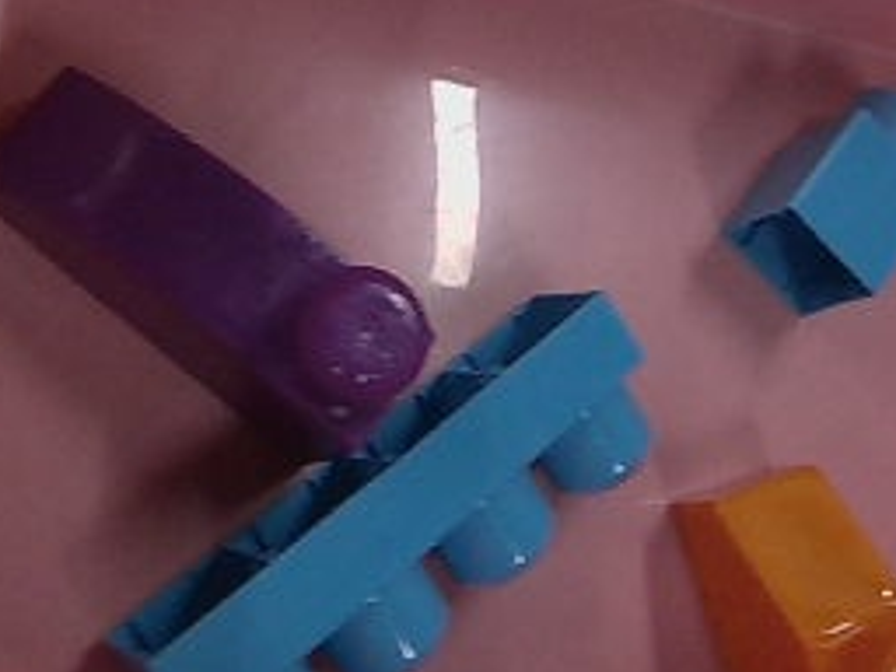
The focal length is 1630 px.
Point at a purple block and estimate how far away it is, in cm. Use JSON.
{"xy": [302, 337], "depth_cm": 32.5}
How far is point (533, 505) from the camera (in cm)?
35.1
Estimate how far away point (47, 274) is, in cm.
34.9
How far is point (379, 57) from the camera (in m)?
0.393
